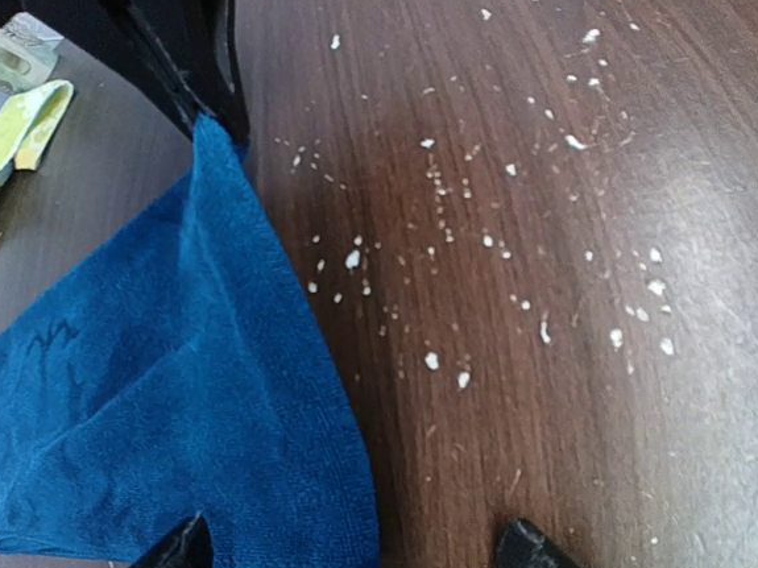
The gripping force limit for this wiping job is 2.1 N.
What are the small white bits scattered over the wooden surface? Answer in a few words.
Crumbs or small debris

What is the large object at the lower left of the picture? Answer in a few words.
A blue cloth

I need to know whether the blue towel at [157, 384] is less than 7 centimeters from the hand's fingertips.
nope

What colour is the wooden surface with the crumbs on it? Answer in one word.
Brown

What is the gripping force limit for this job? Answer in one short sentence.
The gripping force limit is 2.1 N.

